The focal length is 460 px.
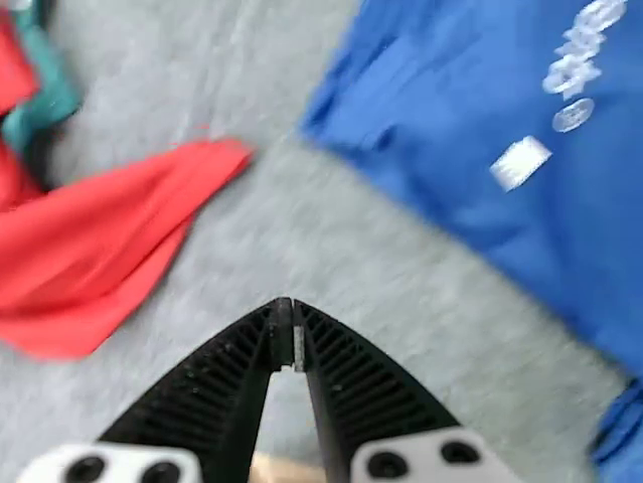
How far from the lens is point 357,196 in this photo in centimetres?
22.1

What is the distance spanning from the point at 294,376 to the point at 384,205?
100mm

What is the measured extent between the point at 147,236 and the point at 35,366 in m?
0.102

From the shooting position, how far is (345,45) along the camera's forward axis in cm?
20.7

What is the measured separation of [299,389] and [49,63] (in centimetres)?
19.6

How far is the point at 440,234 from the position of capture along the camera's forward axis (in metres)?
0.227

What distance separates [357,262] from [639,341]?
6.02 inches

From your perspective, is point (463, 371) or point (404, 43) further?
point (463, 371)

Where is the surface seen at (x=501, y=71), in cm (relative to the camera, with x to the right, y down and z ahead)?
(8.2, -7.7, 21.1)

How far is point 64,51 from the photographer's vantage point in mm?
205

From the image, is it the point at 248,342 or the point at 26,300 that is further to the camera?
the point at 26,300

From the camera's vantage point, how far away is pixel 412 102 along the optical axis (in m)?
0.212

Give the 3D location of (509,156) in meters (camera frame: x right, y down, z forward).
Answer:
(0.089, -0.040, 0.220)

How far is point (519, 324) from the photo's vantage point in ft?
0.780

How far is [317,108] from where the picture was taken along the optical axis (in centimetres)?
21.3

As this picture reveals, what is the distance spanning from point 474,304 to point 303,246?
0.092 metres

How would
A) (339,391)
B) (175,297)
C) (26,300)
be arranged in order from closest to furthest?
1. (339,391)
2. (26,300)
3. (175,297)

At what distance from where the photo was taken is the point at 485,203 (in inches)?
8.81

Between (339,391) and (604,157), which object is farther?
(604,157)

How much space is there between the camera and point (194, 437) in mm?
81

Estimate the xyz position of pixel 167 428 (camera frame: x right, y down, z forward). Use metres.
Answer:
(-0.028, 0.034, 0.083)

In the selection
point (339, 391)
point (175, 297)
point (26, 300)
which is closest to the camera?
point (339, 391)

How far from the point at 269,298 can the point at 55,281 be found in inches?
3.75
